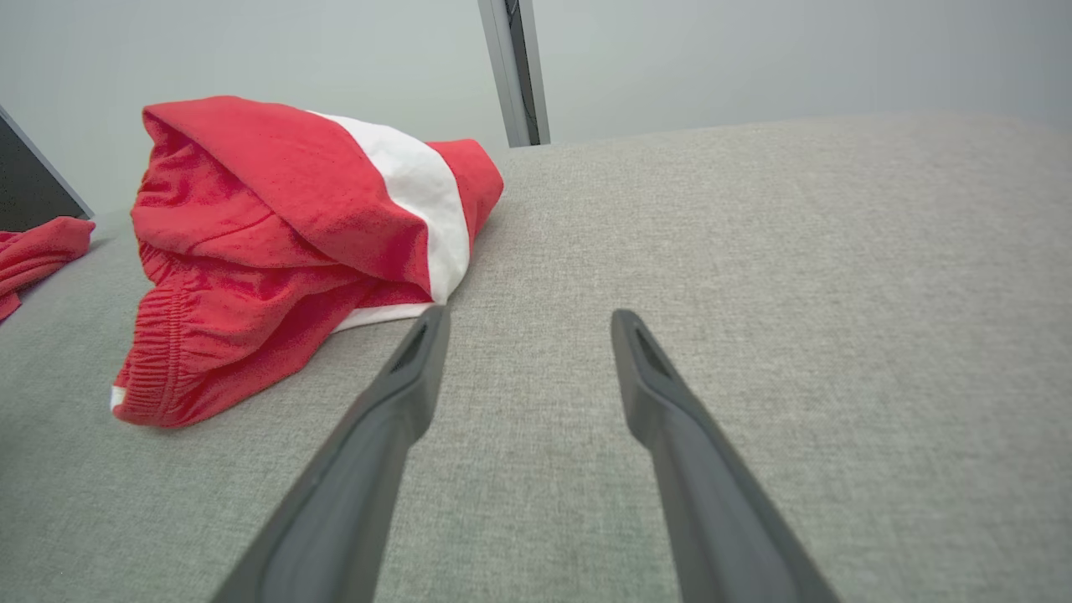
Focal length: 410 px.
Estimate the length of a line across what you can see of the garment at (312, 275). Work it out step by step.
Physical size ≈ 13.9 cm
Opposite edges: (140, 255), (450, 292)
Size in pixels = √((450 − 140)² + (292 − 255)²) = 312 px
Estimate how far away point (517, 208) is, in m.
0.28
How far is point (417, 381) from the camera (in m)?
0.08
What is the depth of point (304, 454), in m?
0.16
